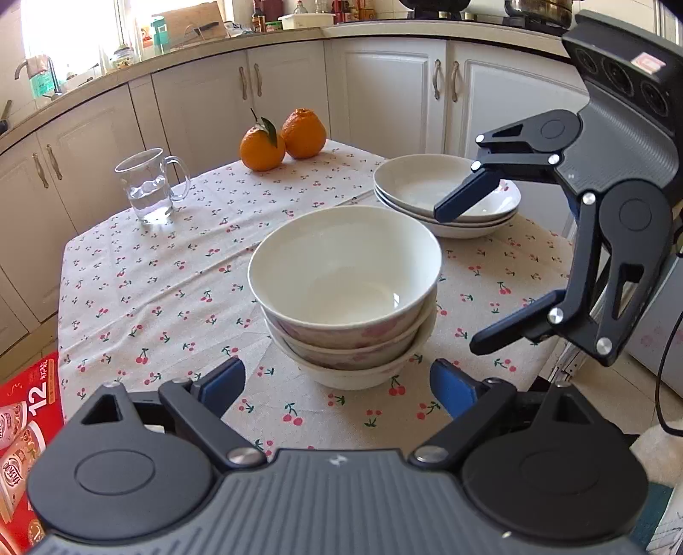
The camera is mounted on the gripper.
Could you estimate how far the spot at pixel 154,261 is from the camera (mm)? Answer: It's 342mm away.
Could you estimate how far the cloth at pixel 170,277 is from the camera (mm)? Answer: It's 318mm away.
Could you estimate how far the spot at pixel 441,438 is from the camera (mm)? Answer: It's 65mm away.
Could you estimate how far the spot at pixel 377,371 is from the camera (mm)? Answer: It's 172mm away.
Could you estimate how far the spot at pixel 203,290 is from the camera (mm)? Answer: It's 300mm away.
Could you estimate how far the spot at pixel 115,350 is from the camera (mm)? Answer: It's 242mm away.
